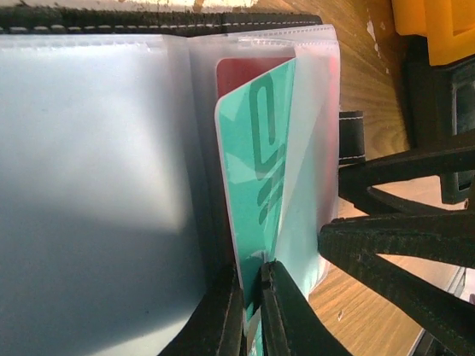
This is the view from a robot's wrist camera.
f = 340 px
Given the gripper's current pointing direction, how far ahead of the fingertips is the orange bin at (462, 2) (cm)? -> 11.0
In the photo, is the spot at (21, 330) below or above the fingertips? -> below
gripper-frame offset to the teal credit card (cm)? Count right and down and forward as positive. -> [+0.0, -4.9, +0.1]
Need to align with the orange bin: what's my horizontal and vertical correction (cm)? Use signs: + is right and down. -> [+10.3, -7.4]
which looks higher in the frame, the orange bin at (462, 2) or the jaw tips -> the orange bin at (462, 2)
